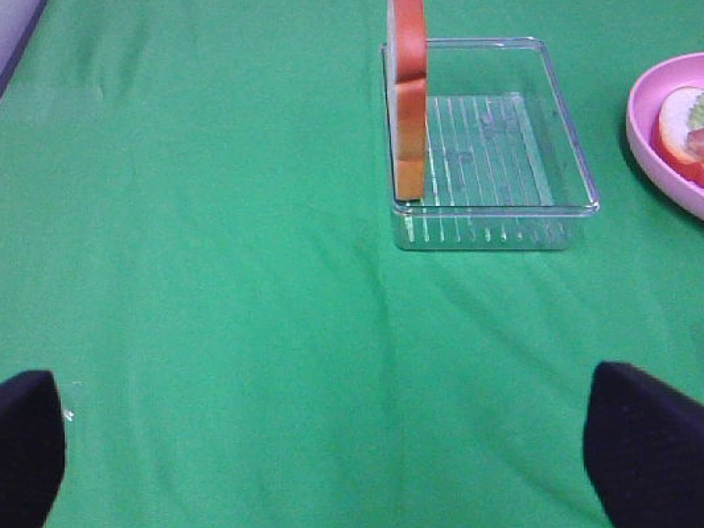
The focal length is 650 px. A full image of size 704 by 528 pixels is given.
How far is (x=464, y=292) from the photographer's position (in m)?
0.442

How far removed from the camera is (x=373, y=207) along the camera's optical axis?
48.7 centimetres

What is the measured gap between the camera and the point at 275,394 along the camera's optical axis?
392 mm

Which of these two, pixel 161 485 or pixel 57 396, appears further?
pixel 161 485

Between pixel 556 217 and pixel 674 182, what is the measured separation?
0.342ft

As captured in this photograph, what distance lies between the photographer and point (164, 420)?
14.95 inches

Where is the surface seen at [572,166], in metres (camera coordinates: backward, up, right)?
(-0.469, 0.069, 0.156)

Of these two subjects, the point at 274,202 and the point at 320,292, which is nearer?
the point at 320,292

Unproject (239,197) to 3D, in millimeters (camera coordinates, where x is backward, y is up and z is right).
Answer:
(-490, 51, -85)

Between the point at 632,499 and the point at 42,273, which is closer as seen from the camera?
the point at 632,499

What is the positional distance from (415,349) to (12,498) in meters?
0.326

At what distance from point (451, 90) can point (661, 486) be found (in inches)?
19.86

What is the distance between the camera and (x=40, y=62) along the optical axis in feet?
1.930

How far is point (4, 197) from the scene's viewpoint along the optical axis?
48.4cm

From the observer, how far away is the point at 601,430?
11.9 centimetres

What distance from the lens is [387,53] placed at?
0.471 m

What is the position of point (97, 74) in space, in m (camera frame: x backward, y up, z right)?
(-0.579, 0.172, -0.231)

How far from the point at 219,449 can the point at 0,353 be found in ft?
0.512

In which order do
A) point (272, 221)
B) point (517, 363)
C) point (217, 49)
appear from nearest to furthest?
point (517, 363)
point (272, 221)
point (217, 49)

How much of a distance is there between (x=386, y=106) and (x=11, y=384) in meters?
0.451

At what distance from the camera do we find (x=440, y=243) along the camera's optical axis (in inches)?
18.13

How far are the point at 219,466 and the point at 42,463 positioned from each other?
0.266 metres

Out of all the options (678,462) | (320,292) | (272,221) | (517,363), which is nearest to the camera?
(678,462)
